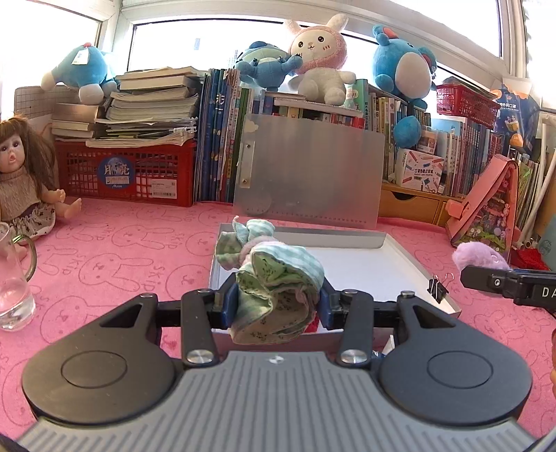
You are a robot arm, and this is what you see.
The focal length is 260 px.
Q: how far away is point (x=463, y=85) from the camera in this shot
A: About 51.4 centimeters.
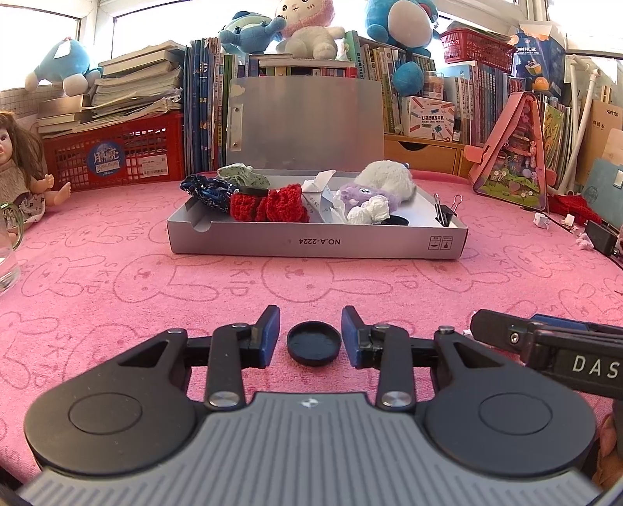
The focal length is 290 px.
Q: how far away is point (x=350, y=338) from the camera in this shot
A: About 11.4 centimeters.
